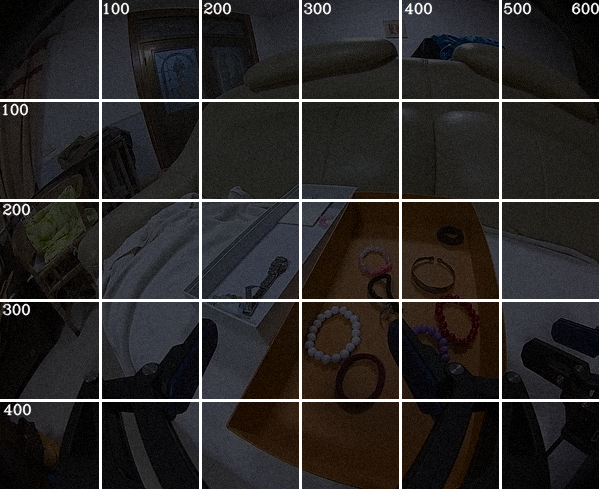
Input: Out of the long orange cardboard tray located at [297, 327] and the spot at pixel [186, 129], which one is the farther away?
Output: the spot at pixel [186, 129]
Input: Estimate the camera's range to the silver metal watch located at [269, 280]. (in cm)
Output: 32.0 centimetres
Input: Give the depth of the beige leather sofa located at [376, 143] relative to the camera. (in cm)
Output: 43.9 centimetres
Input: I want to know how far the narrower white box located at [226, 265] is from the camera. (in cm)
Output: 35.2 centimetres
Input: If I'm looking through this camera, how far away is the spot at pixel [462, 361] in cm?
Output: 17.5 centimetres
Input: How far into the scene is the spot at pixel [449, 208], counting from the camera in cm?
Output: 30.6 centimetres
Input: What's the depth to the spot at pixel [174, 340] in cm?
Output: 28.6 centimetres
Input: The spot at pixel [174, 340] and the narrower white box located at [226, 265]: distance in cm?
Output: 14.3 centimetres
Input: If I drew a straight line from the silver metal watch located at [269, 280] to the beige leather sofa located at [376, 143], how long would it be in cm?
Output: 36.8 centimetres
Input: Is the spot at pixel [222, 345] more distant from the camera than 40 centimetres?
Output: no
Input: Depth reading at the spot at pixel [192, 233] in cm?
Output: 47.1 centimetres
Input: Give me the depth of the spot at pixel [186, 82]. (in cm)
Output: 210.2 centimetres
